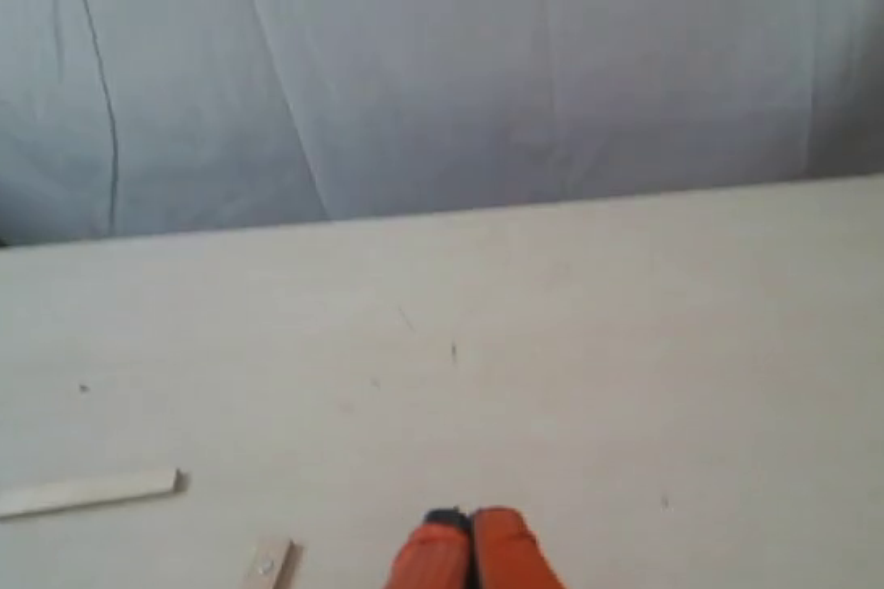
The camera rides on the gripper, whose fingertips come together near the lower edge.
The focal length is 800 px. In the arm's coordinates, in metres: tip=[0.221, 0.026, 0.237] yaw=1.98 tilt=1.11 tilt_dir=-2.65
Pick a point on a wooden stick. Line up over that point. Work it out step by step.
Wooden stick: at (67, 494)
Spot straight below the gripper: below the picture
Gap right in the picture ≈ -0.288 m
Gap up in the picture ≈ 0.209 m
Picture right, in the arm's axes = (cos(yaw), sin(yaw)) = (cos(1.98), sin(1.98)) = (-0.398, 0.917)
Picture up, in the arm's axes = (-sin(yaw), cos(yaw)) = (-0.917, -0.398)
Move = gap right × picture right + gap up × picture up = -0.288 × (-0.398, 0.917) + 0.209 × (-0.917, -0.398) = (-0.077, -0.347) m
New position = tip + move = (0.221, 0.026) + (-0.077, -0.347) = (0.144, -0.321) m
Distance to move = √((-0.077)² + (-0.347)²) = 0.355 m
Already lined up (within 0.02 m)? 0.355 ≥ 0.02, so no
